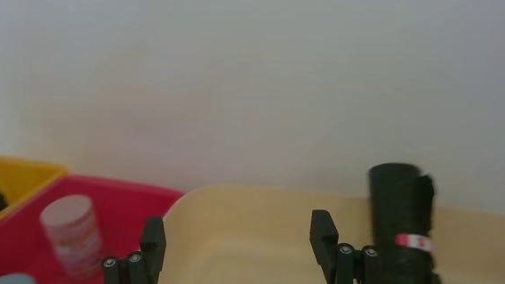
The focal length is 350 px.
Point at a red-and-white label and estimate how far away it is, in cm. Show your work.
Position in the image: (412, 241)
Edges: (396, 237), (431, 245)
Size in pixels = √((431 - 396)² + (245 - 237)²) = 36 px
Actual size ≈ 2.7 cm
Distance = focal length · actual size / size in pixels = 350 · 2.7 / 36 = 26.3 cm
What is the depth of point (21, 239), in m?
0.386
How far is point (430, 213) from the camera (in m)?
0.306
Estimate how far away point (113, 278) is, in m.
0.141
